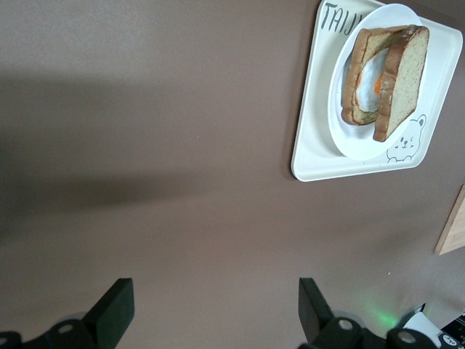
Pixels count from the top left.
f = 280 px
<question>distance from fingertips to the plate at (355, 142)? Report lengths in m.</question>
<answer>0.383</answer>
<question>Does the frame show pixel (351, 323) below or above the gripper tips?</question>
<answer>below</answer>
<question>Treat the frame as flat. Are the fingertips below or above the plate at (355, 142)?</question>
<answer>below</answer>
